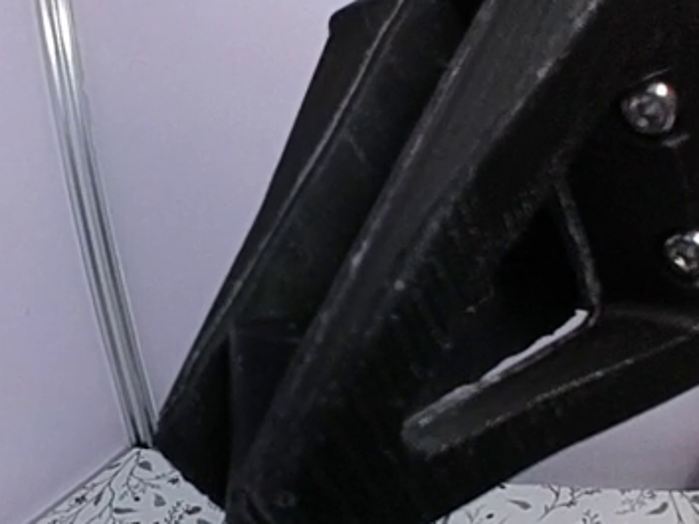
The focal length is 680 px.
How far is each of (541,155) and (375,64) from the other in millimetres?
32

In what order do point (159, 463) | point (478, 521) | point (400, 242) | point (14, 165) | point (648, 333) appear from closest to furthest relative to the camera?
point (400, 242) < point (648, 333) < point (478, 521) < point (14, 165) < point (159, 463)

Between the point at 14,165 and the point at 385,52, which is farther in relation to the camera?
the point at 14,165

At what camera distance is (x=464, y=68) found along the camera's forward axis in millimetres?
76

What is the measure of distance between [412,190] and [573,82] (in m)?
0.021

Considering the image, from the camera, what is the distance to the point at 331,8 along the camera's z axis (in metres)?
0.628

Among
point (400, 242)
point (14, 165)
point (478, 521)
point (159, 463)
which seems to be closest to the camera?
point (400, 242)

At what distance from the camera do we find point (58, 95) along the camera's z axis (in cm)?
74.3

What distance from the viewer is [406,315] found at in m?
0.065

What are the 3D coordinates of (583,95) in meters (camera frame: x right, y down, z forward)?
(0.025, -0.018, 0.069)

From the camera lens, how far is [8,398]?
65.7cm

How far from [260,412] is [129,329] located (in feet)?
2.604

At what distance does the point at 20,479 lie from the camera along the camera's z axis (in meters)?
0.660

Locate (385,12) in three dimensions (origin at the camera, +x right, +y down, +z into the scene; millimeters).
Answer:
(6, -38, 98)

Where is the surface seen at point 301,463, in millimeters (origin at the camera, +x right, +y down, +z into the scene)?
(-4, 20, 63)

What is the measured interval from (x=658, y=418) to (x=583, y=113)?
0.638m

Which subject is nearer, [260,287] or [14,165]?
[260,287]

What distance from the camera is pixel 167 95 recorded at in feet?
2.351

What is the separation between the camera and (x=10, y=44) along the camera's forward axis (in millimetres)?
683

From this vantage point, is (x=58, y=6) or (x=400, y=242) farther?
(x=58, y=6)

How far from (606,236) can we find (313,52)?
0.598 metres

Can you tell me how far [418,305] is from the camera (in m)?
0.065
